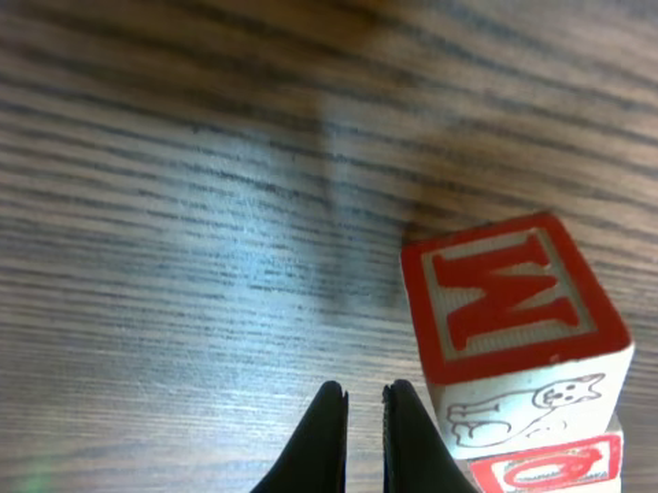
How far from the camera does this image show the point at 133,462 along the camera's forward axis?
15.5 centimetres

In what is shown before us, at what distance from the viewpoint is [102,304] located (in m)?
0.096

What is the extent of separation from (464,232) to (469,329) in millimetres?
22

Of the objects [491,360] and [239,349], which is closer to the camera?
[491,360]

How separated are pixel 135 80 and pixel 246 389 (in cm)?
8.6

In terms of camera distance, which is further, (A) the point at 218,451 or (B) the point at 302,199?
(A) the point at 218,451

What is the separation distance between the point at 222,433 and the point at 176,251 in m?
0.080

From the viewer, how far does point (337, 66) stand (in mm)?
61

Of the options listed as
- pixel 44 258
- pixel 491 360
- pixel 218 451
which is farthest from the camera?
pixel 218 451

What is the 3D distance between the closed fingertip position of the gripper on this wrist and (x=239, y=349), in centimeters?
3.2

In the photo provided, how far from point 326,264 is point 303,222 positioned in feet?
0.039

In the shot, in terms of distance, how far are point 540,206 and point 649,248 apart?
29 mm

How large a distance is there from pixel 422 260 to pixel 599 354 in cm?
3.3

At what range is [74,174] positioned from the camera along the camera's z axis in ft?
0.241

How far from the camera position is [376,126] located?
0.068m

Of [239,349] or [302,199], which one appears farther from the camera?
[239,349]

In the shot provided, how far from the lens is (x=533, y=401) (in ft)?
0.217

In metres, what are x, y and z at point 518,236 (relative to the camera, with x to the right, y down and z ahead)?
(0.035, -0.002, 0.079)

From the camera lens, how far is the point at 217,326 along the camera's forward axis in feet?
0.335

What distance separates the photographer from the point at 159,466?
15.8cm

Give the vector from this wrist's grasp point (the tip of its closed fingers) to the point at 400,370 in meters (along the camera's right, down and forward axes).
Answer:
(0.013, -0.001, 0.023)

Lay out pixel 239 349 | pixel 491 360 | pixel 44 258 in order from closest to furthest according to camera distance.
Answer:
1. pixel 491 360
2. pixel 44 258
3. pixel 239 349

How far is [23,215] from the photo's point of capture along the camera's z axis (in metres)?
0.079

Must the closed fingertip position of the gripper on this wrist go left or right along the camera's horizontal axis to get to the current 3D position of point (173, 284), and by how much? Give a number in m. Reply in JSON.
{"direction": "left", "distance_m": 0.037}

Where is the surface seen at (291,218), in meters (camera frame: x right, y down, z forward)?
(-0.007, -0.005, 0.080)

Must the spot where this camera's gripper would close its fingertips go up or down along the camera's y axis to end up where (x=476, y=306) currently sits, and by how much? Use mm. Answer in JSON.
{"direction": "up", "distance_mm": 24}

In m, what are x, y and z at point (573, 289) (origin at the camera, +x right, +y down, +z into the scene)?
(0.038, 0.007, 0.067)
